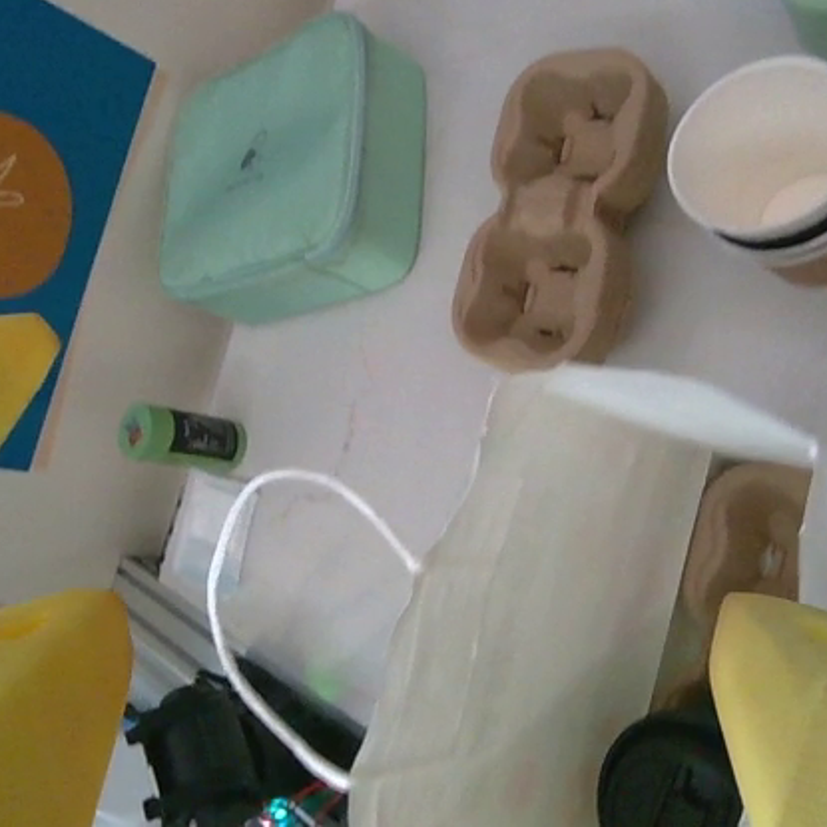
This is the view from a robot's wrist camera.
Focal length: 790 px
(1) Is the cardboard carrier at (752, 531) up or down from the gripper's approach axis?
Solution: Down
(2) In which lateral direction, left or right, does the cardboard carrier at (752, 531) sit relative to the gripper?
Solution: Right
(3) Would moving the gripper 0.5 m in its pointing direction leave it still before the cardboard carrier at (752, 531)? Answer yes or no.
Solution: No
